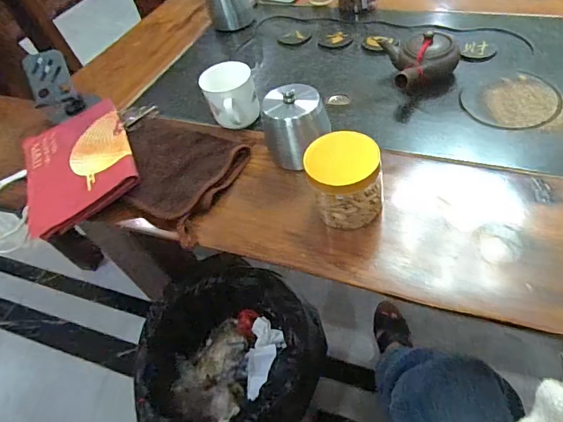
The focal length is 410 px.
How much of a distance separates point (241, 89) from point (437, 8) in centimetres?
46.4

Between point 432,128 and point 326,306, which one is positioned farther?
point 326,306

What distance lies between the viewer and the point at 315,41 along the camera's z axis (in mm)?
762

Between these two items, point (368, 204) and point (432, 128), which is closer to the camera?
point (368, 204)

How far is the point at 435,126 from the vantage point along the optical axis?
554 mm

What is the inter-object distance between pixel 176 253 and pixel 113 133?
0.968ft

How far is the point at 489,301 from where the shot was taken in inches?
15.48

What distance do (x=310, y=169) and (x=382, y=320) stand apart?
0.626 m

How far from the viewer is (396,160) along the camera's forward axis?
532 mm

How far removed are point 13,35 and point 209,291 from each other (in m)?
0.909

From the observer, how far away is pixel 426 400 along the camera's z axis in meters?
0.483

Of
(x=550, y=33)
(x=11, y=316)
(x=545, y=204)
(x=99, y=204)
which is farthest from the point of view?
(x=11, y=316)

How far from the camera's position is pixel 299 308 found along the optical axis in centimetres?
78.5

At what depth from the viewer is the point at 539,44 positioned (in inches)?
23.82

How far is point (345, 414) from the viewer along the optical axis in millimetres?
995

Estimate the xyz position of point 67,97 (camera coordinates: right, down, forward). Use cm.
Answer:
(-33.8, -18.5, 71.3)

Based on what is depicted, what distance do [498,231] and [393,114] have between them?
0.242m

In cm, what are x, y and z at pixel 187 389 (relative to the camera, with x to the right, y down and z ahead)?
(-17.6, 34.8, 88.4)

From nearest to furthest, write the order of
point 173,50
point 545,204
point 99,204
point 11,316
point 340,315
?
point 545,204, point 99,204, point 173,50, point 340,315, point 11,316

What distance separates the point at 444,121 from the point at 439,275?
244 mm

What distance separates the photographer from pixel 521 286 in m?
0.387

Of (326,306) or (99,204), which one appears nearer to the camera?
(99,204)

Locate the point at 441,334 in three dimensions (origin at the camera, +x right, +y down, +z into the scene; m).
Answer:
(0.377, 0.290, 0.951)
